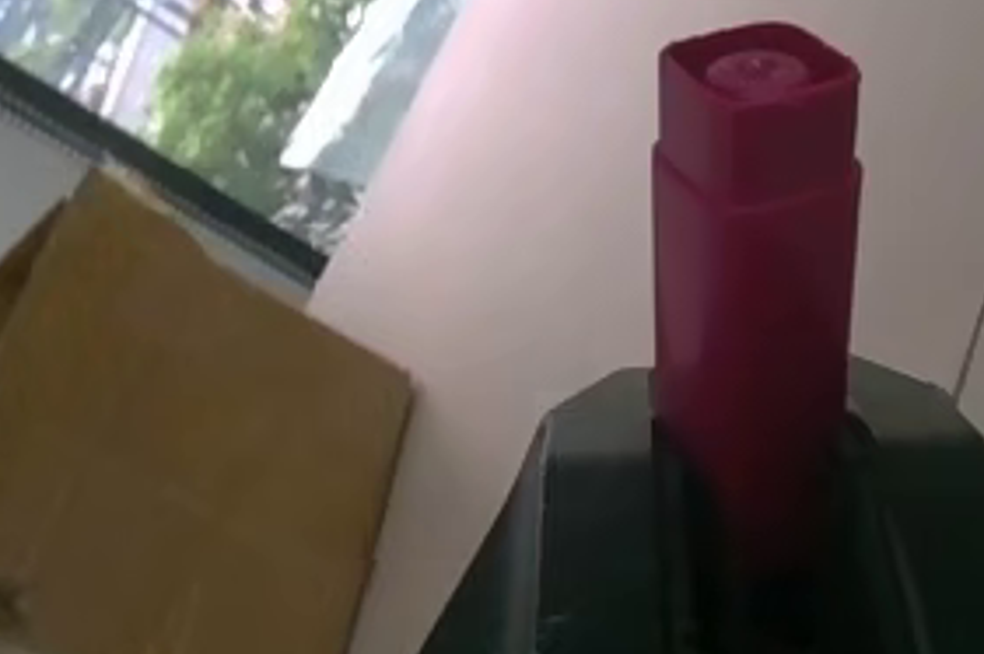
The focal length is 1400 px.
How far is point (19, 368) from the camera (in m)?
0.389
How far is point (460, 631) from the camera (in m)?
0.070
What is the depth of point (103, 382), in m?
0.405
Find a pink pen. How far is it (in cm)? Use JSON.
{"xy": [758, 141], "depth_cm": 7.2}
